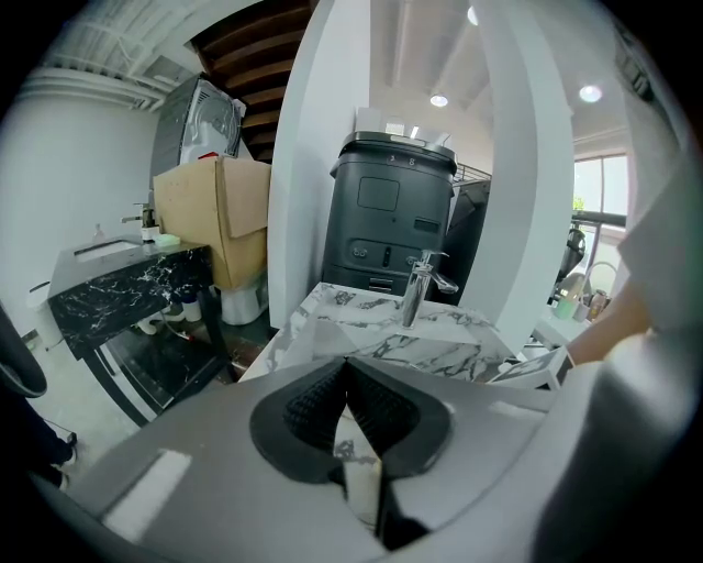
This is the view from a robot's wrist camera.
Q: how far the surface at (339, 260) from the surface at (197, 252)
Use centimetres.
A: Approximately 55.6cm
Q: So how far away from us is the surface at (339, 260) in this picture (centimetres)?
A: Approximately 74.2cm
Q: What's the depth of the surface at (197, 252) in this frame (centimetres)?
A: Approximately 43.2cm
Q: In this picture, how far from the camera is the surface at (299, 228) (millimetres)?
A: Approximately 743mm
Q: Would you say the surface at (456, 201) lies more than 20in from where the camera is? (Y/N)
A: Y
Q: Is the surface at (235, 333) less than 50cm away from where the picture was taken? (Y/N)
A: N
